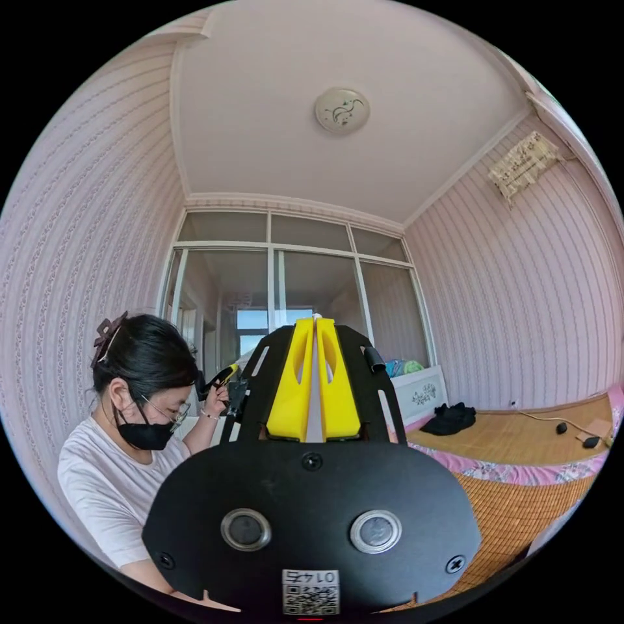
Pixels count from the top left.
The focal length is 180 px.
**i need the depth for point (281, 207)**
About 1.98 m.

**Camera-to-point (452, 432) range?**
About 1.16 m.

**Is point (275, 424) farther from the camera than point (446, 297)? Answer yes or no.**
No.

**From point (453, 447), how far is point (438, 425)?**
About 0.40 m.

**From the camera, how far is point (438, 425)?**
About 1.34 m.

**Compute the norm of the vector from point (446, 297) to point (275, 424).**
About 2.45 m.

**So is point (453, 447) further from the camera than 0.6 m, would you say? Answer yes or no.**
Yes.

